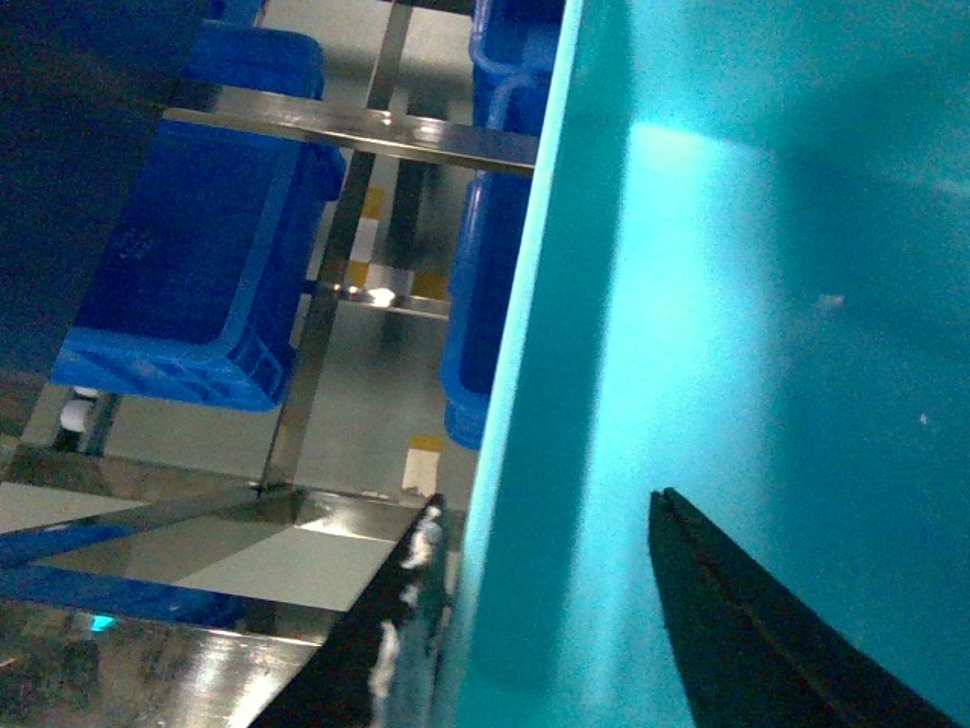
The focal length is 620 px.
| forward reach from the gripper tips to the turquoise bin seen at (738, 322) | 12.3 cm |
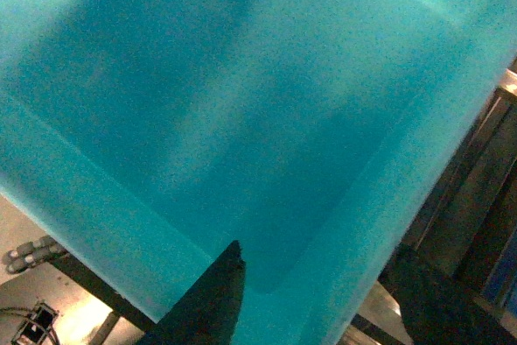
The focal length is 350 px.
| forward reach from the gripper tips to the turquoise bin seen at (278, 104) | 10.8 cm |
